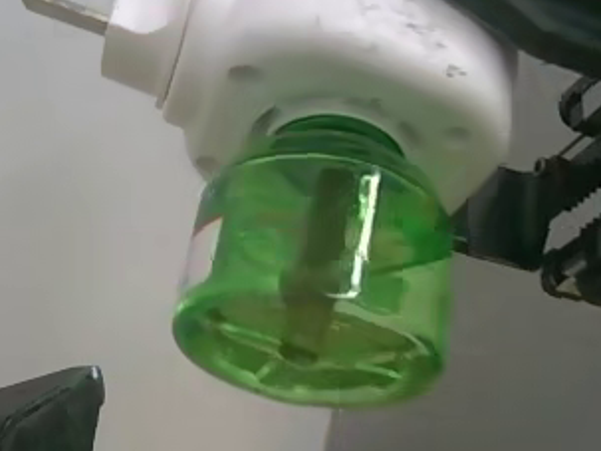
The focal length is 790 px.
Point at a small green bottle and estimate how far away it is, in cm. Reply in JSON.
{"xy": [314, 302], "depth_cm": 11.0}
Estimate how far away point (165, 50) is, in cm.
11.7
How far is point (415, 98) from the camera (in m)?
0.114
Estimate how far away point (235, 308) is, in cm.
11.4
